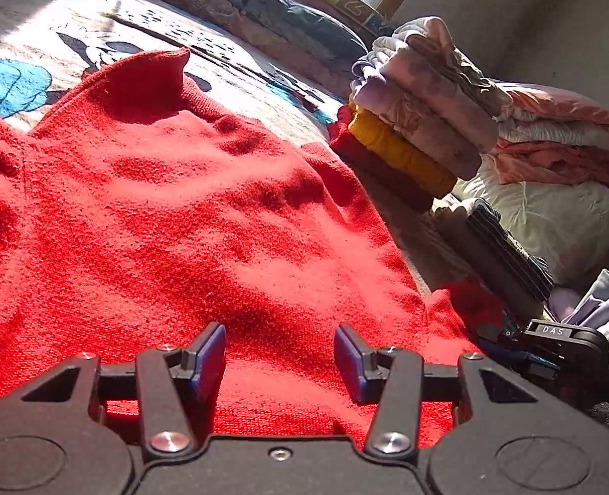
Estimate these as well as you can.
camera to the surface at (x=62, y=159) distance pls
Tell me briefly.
It's about 16.3cm away.
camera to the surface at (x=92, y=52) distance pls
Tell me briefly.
It's about 32.4cm away.
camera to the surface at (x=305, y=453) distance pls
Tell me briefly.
It's about 5.8cm away.
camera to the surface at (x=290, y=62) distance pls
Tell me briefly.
It's about 117.2cm away.
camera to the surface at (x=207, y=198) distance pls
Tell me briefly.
It's about 20.8cm away.
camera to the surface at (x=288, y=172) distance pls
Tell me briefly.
It's about 29.3cm away.
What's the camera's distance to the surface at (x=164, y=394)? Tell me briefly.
Around 7.8cm.
